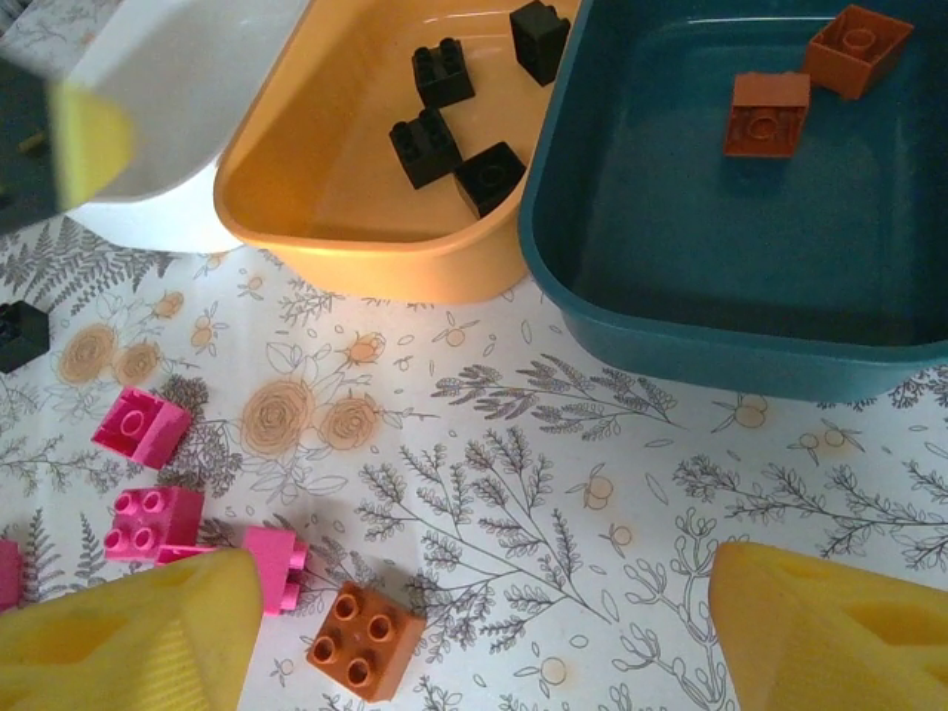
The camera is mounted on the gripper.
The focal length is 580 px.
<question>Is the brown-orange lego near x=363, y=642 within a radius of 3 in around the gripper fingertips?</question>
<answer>No</answer>
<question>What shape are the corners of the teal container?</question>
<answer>Rounded</answer>
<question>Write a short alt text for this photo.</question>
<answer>Toy bricks being sorted by colour into plastic bins.</answer>
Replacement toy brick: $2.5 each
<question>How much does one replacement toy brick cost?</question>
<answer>$2.5</answer>
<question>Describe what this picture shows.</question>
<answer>Yellow gripper fingers are over a floral-patterned surface with pink, black and brown-orange toy bricks, some of them sorted into orange and teal bins beside a white one.</answer>
